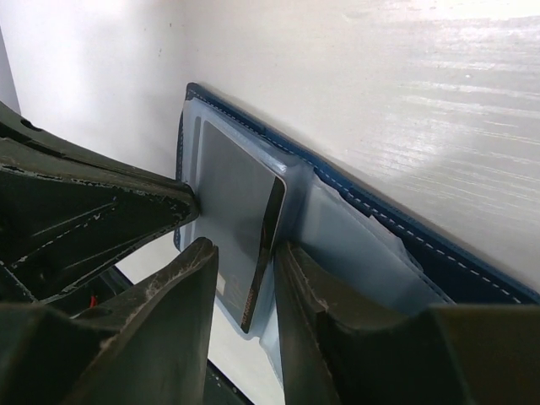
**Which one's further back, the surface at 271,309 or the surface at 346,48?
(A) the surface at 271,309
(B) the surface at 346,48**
A

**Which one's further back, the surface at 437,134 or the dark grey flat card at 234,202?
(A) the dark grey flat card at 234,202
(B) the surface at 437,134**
A

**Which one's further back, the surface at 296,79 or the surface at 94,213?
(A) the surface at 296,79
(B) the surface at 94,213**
B

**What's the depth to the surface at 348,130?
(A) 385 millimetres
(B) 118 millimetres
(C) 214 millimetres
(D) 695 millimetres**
B

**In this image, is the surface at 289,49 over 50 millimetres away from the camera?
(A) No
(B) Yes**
B

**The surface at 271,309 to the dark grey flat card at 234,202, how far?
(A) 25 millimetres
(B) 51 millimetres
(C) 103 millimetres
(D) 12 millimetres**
B

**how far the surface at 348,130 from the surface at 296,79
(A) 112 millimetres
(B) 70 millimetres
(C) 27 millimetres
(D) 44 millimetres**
C

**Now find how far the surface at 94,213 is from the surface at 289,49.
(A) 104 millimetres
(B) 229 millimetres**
A

